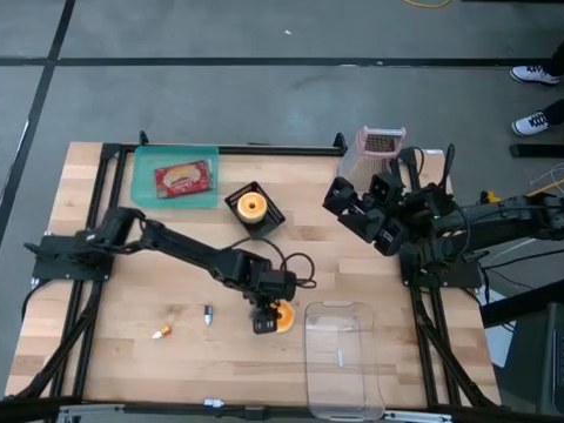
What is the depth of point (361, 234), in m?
0.653
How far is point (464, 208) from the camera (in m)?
0.735
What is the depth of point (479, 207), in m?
0.724
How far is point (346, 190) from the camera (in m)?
0.702
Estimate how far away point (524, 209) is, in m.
0.686
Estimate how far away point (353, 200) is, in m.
0.727
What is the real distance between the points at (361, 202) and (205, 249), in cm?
31.2
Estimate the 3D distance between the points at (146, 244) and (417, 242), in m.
0.535
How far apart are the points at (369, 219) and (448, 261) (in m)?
0.389
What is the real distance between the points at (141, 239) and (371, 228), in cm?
41.2
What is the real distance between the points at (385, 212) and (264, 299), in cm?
34.9
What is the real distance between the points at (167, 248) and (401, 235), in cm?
41.2
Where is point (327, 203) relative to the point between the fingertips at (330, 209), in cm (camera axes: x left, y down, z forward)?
0.2, -1.1, 2.2
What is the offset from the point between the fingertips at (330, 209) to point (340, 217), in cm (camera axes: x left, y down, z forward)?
-1.2, 1.4, -2.0
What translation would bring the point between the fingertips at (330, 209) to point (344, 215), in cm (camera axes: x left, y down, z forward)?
-2.0, 1.0, -1.9
